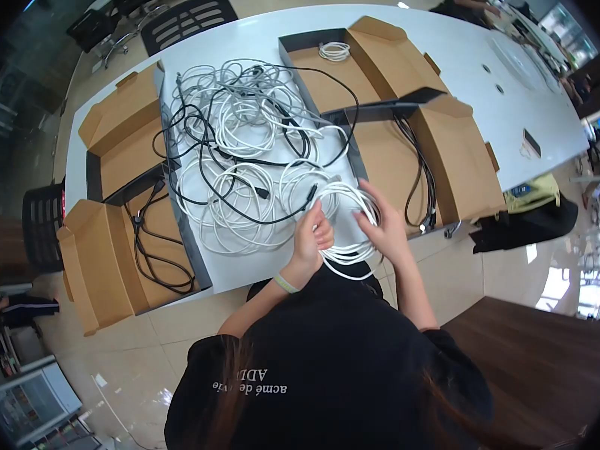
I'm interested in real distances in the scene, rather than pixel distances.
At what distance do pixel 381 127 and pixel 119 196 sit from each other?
0.78 m

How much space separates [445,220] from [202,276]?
0.68 meters

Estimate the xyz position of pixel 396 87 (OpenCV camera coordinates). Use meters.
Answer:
(0.269, -0.385, 0.518)

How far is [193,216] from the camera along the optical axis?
54.2 centimetres

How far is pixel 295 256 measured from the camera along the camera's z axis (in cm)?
36.4

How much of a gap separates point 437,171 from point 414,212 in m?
0.14

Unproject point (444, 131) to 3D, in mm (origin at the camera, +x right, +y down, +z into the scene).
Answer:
(413, -270, 526)

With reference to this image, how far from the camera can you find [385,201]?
337mm

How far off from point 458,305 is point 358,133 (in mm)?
1380

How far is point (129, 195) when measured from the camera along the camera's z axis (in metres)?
0.52

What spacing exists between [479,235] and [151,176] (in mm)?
1435

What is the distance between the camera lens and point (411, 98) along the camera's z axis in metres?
0.53

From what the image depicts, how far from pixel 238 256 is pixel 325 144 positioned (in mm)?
363

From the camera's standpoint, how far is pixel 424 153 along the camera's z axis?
1.862 feet

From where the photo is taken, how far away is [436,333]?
307mm

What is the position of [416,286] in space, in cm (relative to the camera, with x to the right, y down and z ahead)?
(19.6, 10.3, 34.2)

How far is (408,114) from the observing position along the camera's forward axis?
58.0cm

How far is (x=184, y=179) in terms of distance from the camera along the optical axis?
0.58 meters
